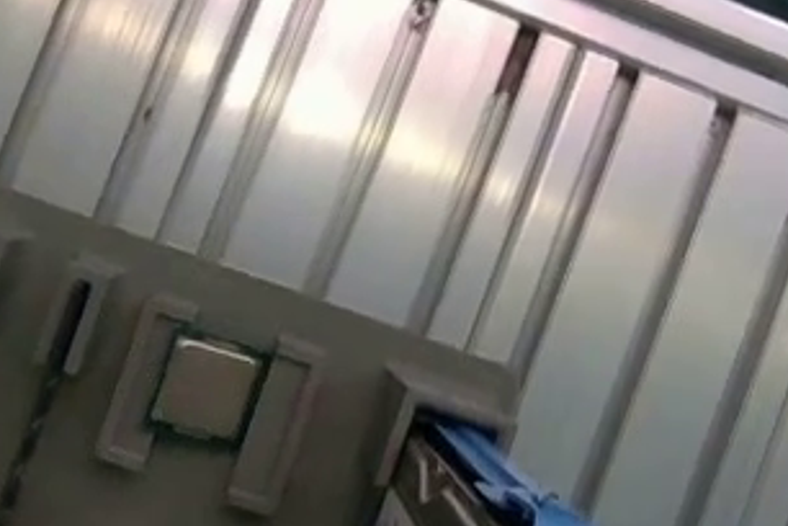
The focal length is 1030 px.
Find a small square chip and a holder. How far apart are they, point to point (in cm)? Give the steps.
Small square chip: at (207, 385), depth ≈ 35.2 cm
Holder: at (21, 511), depth ≈ 35.7 cm
Gap across the image ≈ 8.0 cm
Depth gap = 35.7 - 35.2 = 0.5 cm
Total distance = √(gap across the image² + depth gap²) = √(8.0² + 0.5²) = 8.0 cm
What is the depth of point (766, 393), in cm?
37.9
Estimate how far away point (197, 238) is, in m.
0.370
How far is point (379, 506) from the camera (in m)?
0.338
